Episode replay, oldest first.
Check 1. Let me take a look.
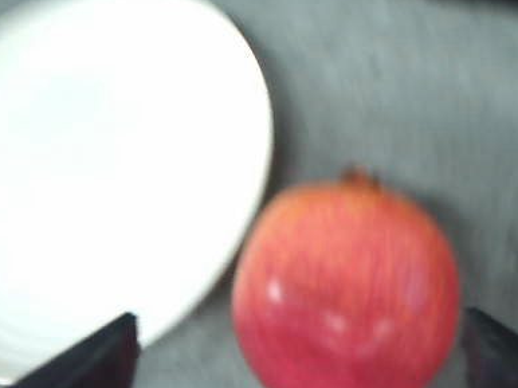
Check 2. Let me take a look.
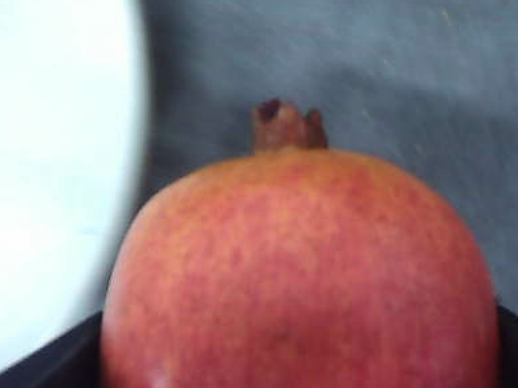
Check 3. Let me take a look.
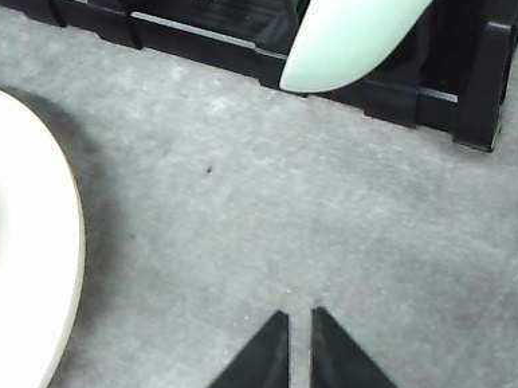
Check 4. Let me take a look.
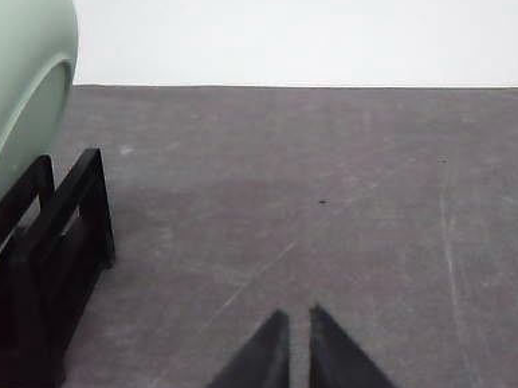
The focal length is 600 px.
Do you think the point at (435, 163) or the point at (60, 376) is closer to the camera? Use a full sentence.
Of the point at (435, 163) and the point at (60, 376), the one in front from the camera's view is the point at (60, 376).
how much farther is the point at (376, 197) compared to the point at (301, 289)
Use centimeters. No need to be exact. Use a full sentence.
The point at (376, 197) is farther from the camera than the point at (301, 289) by 11 centimeters.
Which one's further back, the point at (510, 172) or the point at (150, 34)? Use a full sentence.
Of the point at (510, 172) and the point at (150, 34), the one with the larger depth is the point at (150, 34).
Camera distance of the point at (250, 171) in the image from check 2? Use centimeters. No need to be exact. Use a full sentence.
From where the picture was taken, the point at (250, 171) in the image from check 2 is about 10 centimeters away.
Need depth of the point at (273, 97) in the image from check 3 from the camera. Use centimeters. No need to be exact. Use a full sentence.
The depth at the point at (273, 97) in the image from check 3 is 28 centimeters.
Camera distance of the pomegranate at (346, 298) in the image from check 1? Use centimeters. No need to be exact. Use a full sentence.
Relative to the camera, the pomegranate at (346, 298) in the image from check 1 sits at a depth of 18 centimeters.
